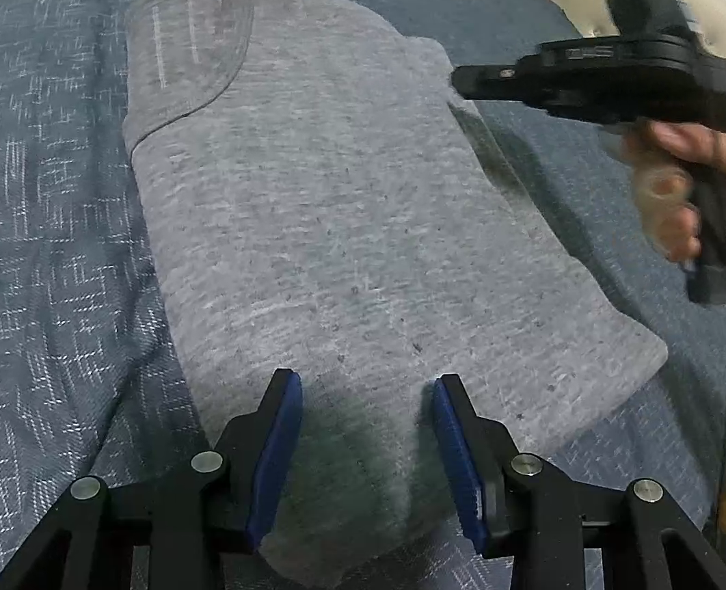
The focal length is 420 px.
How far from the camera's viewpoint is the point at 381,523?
12.5 centimetres

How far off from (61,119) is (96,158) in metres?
0.034

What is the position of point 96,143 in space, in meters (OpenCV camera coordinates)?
(-0.127, -0.070, 0.163)

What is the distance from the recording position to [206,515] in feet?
0.217

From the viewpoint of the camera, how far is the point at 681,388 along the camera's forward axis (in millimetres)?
288

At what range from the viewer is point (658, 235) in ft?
0.631

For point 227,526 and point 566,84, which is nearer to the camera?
point 227,526

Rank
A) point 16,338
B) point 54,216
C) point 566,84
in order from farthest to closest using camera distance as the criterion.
point 566,84 > point 54,216 > point 16,338

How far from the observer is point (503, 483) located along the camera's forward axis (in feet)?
0.256

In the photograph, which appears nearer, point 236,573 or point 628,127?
point 236,573

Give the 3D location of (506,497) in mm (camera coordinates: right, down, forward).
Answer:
(29, 41, 75)

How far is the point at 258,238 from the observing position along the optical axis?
0.163 metres

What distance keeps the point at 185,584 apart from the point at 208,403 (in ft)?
0.287

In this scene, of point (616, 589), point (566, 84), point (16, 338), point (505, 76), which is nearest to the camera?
point (616, 589)

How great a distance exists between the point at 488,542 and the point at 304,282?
118mm

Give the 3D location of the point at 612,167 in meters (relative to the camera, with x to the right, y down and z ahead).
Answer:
(0.311, -0.156, 0.446)

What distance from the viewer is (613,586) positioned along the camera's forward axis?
0.055 m

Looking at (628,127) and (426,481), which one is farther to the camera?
(628,127)

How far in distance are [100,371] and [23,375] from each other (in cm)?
3.2

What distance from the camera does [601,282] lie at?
12.40 inches

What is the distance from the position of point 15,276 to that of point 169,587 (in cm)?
14.0

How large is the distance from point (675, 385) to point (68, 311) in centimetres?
41.6

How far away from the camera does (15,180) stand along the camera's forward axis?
0.135 m
